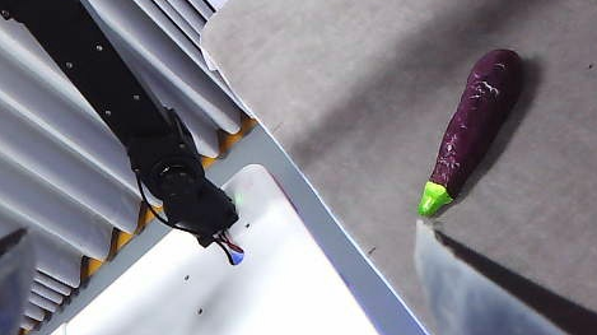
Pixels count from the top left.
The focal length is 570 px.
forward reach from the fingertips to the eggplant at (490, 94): 361 millimeters
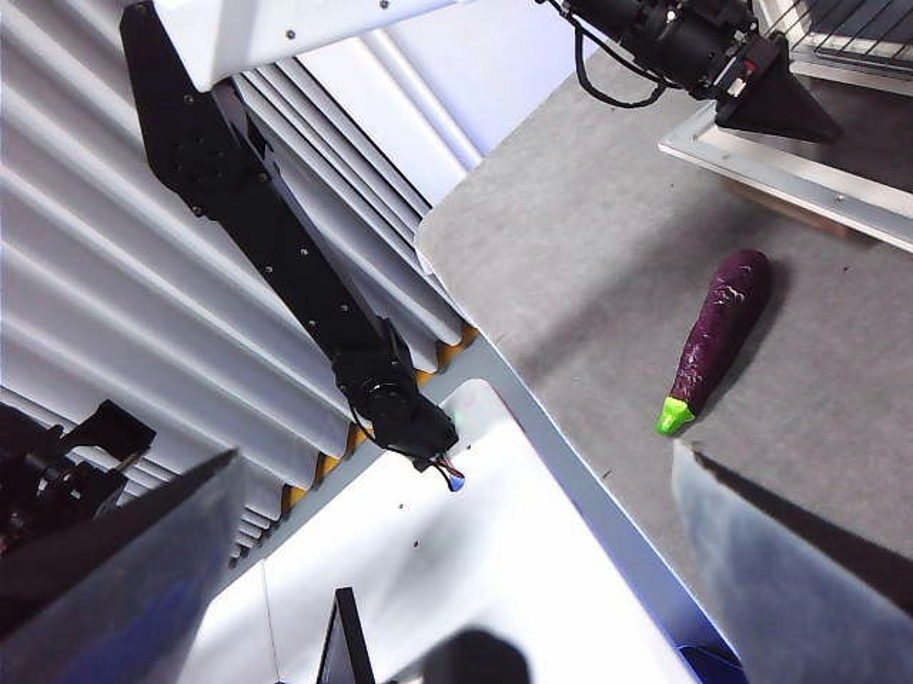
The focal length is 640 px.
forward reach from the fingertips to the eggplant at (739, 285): 375 millimeters
